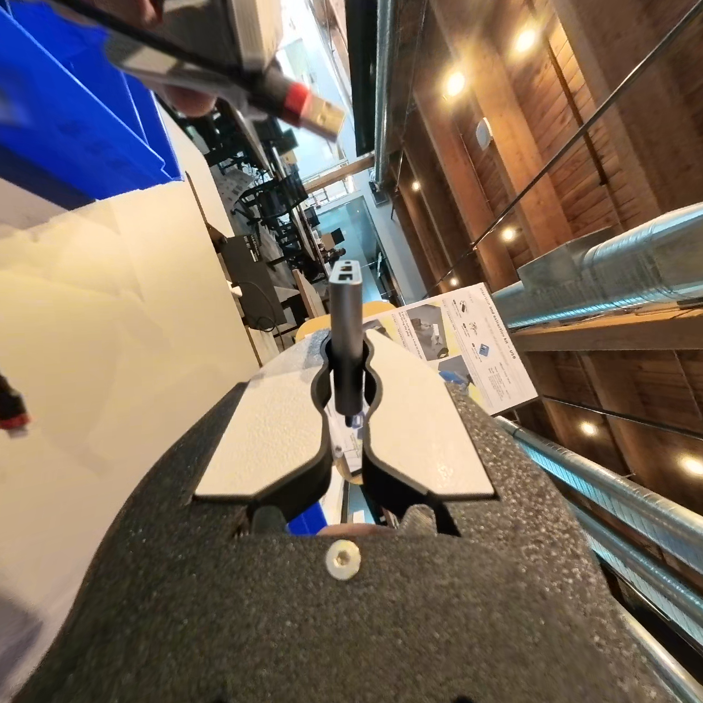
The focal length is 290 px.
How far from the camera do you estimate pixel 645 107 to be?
6.219 ft

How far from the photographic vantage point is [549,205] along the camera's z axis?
10.222ft

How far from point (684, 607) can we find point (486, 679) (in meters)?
4.402

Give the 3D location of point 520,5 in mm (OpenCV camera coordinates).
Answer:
(1560, -3188, 2716)

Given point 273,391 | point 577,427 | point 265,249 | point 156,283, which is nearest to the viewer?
point 273,391

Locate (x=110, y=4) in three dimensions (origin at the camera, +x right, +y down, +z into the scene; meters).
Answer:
(-0.091, -0.131, 0.112)

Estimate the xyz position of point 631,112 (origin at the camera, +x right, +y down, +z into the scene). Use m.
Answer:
(1.805, -1.545, 1.905)

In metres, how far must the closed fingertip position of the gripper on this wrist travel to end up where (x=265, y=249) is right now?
5.120

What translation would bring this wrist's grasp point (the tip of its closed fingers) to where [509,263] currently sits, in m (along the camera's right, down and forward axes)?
(2.308, -1.274, 4.151)

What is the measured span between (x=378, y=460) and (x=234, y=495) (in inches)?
1.29

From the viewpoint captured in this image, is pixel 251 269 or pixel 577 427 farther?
pixel 577 427

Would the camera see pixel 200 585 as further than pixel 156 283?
No

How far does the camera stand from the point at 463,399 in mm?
88

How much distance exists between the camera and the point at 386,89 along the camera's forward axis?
14.914 feet

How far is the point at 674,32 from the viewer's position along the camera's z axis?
1.370 meters

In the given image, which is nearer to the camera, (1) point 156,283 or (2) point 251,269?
(1) point 156,283

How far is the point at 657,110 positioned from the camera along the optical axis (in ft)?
6.200

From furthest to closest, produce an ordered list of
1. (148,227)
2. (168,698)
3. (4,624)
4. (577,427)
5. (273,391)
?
(577,427) → (148,227) → (4,624) → (273,391) → (168,698)

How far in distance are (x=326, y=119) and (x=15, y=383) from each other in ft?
0.877

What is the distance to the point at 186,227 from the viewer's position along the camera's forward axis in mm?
553

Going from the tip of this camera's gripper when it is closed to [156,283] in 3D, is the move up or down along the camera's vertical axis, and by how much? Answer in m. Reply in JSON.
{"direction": "up", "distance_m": 0.084}

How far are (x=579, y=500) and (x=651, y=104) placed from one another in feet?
15.382

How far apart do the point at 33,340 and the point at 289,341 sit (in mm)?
3305

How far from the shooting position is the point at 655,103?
1890mm

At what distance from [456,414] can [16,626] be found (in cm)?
26.3

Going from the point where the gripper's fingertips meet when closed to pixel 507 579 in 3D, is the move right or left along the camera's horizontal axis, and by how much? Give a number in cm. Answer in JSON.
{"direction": "right", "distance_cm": 2.7}

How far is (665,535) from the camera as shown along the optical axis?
256.0 centimetres
